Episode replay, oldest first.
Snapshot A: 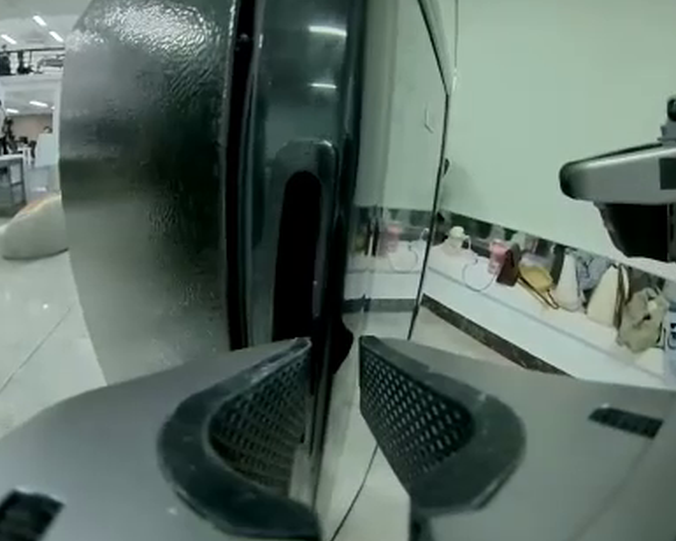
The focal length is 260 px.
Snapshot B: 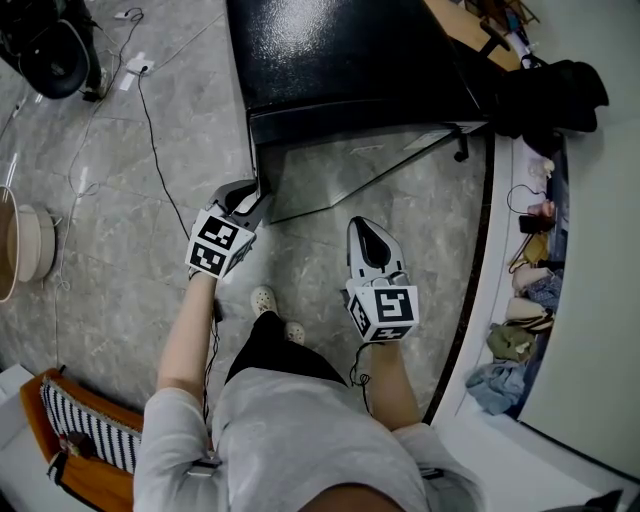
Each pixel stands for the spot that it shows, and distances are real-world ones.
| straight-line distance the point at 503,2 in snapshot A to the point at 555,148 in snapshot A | 0.97 metres. |
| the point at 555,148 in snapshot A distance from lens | 1.07 metres. |
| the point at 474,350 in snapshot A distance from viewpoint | 1.43 metres. |
